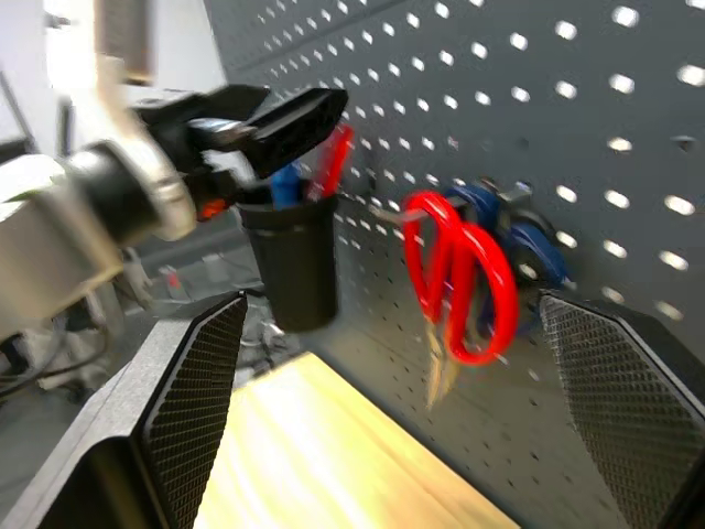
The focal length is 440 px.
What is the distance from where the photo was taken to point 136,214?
0.203m

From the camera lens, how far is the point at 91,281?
0.647 ft

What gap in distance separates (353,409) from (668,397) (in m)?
0.468

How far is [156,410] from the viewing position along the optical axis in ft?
0.208

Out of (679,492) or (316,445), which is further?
(316,445)

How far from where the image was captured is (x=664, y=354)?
0.070m

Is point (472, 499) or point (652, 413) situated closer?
point (652, 413)

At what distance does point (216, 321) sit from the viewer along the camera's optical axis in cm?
8.4

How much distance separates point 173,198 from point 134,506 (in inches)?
6.56

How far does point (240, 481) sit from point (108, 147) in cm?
38.8

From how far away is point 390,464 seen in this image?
425 mm

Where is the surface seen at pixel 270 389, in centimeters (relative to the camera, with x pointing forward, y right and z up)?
(58.4, -10.6, -17.4)

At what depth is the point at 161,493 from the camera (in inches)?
2.51

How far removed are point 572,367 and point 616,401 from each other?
1.6cm

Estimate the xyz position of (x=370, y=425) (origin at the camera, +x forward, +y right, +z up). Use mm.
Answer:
(477, 24, -182)

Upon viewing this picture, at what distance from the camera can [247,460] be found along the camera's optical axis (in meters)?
0.481

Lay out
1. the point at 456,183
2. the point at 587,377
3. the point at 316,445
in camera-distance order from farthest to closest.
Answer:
1. the point at 316,445
2. the point at 456,183
3. the point at 587,377

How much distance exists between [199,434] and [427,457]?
0.391 metres

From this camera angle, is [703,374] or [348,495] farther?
[348,495]

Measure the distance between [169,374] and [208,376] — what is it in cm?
1.2

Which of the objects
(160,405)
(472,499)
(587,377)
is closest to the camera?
(160,405)

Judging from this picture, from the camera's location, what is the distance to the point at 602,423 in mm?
82

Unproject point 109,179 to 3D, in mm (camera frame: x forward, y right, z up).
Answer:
(193, -108, 37)
